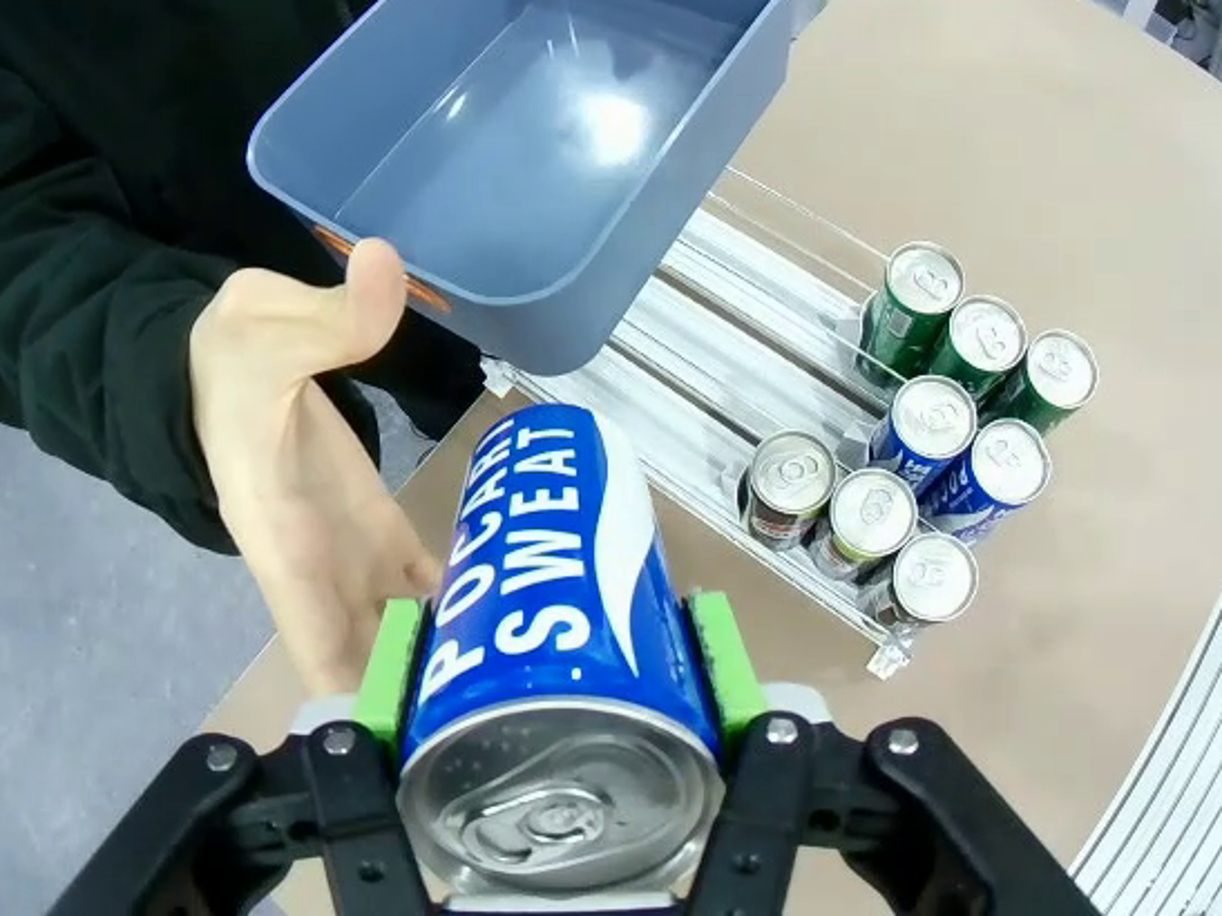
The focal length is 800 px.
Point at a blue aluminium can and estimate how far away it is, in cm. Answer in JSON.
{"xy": [561, 731], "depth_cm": 9.8}
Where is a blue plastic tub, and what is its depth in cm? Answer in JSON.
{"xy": [530, 112], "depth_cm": 48.5}
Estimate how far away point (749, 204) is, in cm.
66.7
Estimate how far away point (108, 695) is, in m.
1.49
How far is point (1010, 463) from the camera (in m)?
0.41
